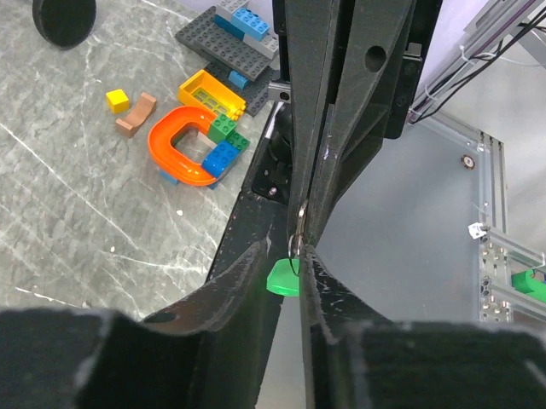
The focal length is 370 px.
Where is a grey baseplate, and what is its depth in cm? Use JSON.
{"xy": [202, 36], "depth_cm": 66.2}
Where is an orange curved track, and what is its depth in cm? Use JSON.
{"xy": [187, 117], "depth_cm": 59.3}
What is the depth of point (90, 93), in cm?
58.6
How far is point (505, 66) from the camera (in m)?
0.881
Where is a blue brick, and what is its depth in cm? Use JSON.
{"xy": [217, 161], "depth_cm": 56.1}
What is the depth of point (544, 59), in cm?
66.9
